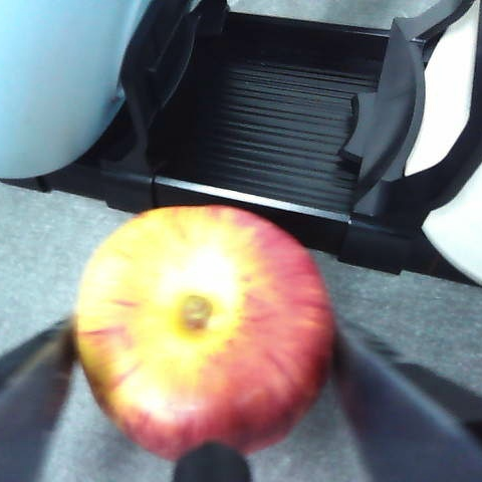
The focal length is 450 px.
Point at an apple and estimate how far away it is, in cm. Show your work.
Pixel: (204, 328)
Endpoints: (76, 342), (332, 318)
Apparent size = √((332 - 76)² + (342 - 318)²) = 257 px
True size ≈ 6.4 cm
Depth = focal length · true size / apparent size = 450 · 6.4 / 257 = 11.2 cm
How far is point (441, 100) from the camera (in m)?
0.159
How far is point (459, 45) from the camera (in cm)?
15.9
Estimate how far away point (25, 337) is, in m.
0.175
